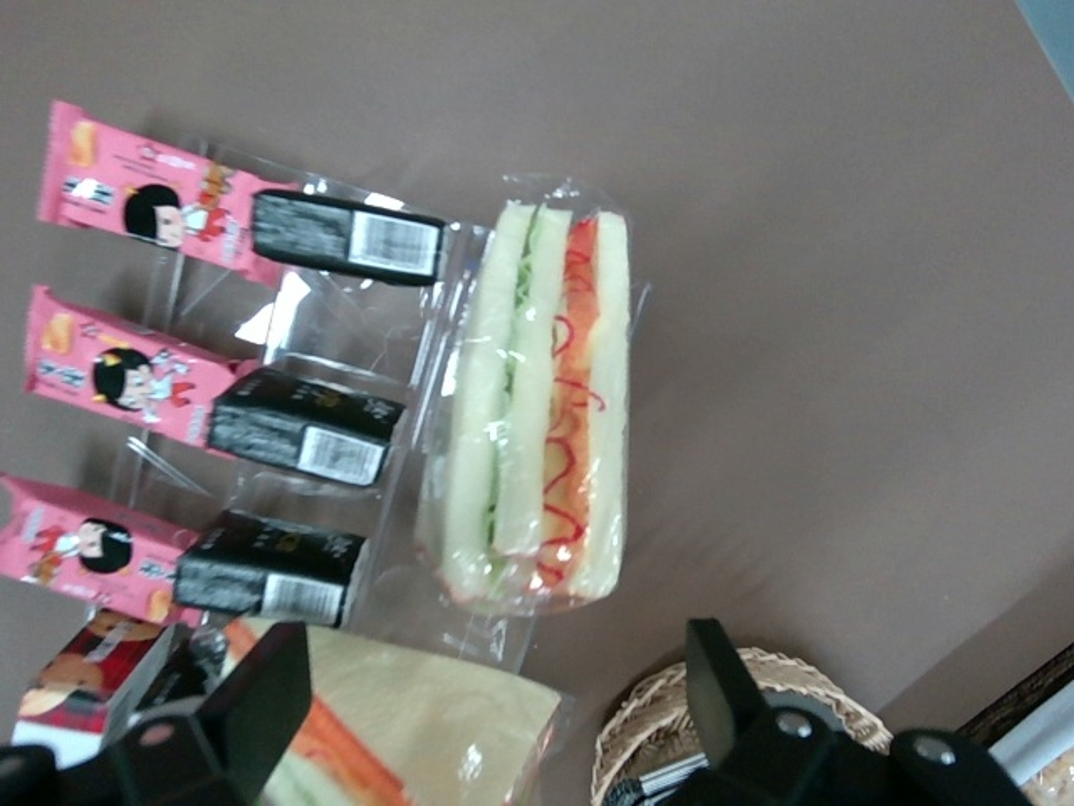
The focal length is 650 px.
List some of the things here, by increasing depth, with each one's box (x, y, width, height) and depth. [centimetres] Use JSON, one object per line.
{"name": "wrapped sandwich", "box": [418, 203, 213, 410], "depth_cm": 17.8}
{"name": "wrapped sandwich", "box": [225, 618, 335, 188], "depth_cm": 23.4}
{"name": "black box", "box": [252, 190, 193, 95], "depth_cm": 25.0}
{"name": "black box", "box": [208, 368, 196, 117], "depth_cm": 26.6}
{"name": "black box", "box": [175, 510, 191, 116], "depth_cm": 28.3}
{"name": "pink snack packet", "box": [37, 101, 258, 188], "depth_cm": 31.1}
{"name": "red snack box", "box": [12, 610, 163, 157], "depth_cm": 32.6}
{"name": "pink snack packet", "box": [25, 285, 227, 162], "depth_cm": 33.0}
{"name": "pink snack packet", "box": [0, 474, 201, 152], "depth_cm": 35.1}
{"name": "clear plastic tray", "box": [112, 143, 422, 529], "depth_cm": 39.7}
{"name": "woven basket", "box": [591, 648, 302, 158], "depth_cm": 41.5}

